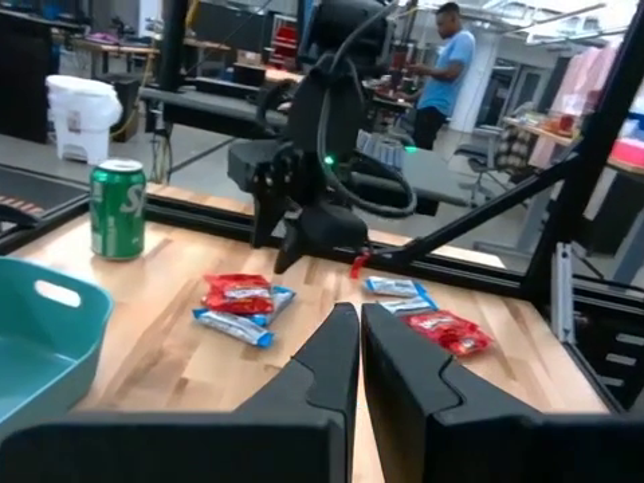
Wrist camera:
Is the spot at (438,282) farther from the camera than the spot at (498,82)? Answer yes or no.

No

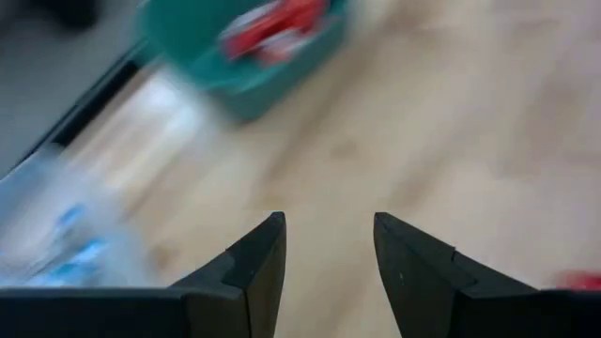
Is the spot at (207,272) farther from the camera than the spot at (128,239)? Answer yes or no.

No

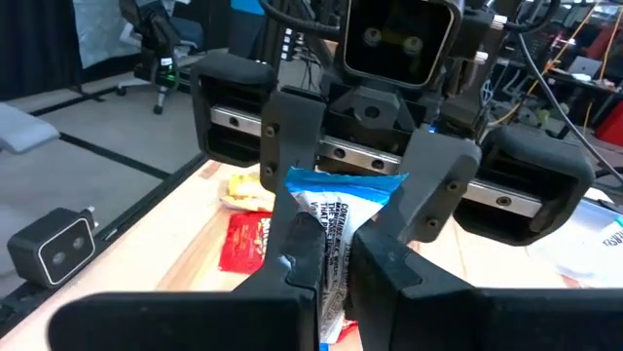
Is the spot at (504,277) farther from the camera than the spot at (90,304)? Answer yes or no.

Yes

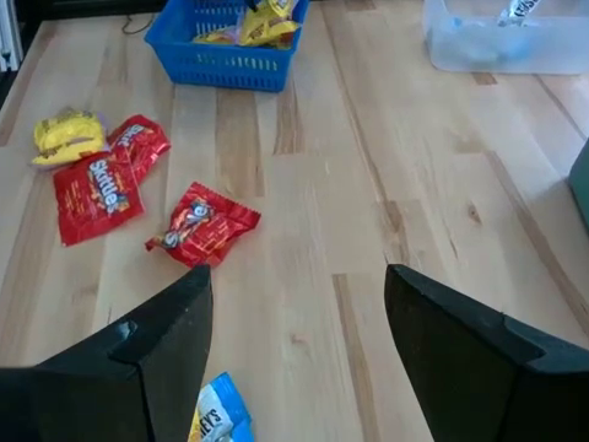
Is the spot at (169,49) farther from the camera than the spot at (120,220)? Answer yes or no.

Yes

